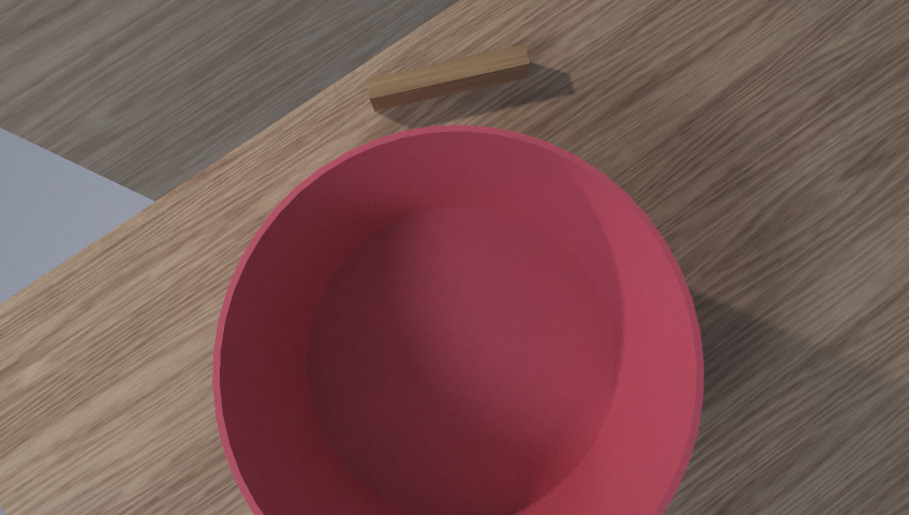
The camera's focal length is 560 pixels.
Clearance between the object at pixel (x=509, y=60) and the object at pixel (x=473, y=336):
6.7 cm
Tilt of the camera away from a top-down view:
10°
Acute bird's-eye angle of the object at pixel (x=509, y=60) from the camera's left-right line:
12°
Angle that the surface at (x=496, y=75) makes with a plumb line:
1°
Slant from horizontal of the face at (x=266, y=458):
82°
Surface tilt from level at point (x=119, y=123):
90°
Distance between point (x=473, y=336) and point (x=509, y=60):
17.2 cm
